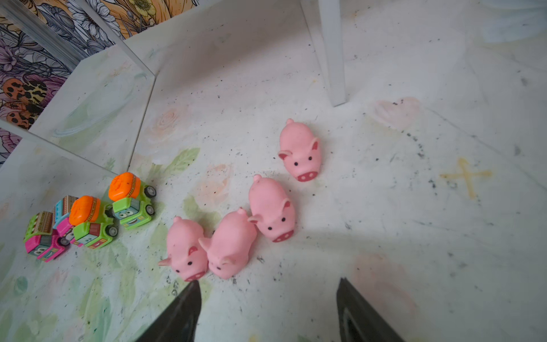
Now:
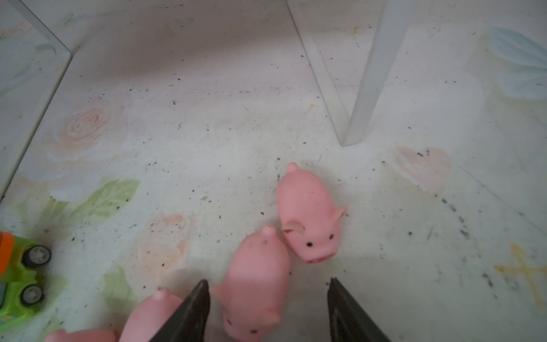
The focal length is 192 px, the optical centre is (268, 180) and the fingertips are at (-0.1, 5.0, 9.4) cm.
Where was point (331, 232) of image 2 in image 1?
[309, 154]
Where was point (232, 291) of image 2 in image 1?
[251, 201]
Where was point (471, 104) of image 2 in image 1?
[449, 55]
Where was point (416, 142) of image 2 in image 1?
[393, 95]
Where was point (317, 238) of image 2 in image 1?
[300, 159]
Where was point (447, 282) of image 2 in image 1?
[399, 188]
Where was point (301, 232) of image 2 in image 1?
[290, 156]
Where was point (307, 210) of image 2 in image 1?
[295, 143]
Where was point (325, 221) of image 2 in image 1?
[306, 148]
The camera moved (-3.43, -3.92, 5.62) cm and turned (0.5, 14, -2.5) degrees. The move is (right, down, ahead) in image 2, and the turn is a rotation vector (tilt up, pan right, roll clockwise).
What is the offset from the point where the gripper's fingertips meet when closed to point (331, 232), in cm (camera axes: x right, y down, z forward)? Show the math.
Match in image 1: (309, 154)
Lens distortion: small, but non-square pixels can throw off triangulation
Depth ≈ 9.3 cm
Right of the camera ≈ 3.1 cm
Down from the camera ≈ 2.3 cm
From the fingertips = (right, down, depth) − fingertips = (3.1, 2.3, 9.3) − (-0.1, 5.0, 9.4) = (3.2, -2.7, -0.1) cm
If I closed now, would that point be between the fingertips? no
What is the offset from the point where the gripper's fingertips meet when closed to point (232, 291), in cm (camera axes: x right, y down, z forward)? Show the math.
Match in image 1: (251, 201)
Lens distortion: small
Without the rotation = (251, 201) rotated by (-0.5, -14, 2.5) degrees = (201, 202)
Shift in y = 202 − 291 = -89 px
Pixels from centre = 202 − 180 = 22 px
Depth = (focal length × move down − pixels from centre × move ahead) ÷ shift = (192 × (-3.92) − 22 × 5.62) ÷ (-89) = (-752.64 − 123.64) ÷ (-89) = -876.28 ÷ (-89) = 9.8 cm
Right of the camera ≈ -1.8 cm
Down from the camera ≈ 5.3 cm
From the fingertips = (right, down, depth) − fingertips = (-1.8, 5.3, 9.8) − (-0.1, 5.0, 9.4) = (-1.7, 0.3, 0.4) cm
If I closed now, would that point be between the fingertips? yes
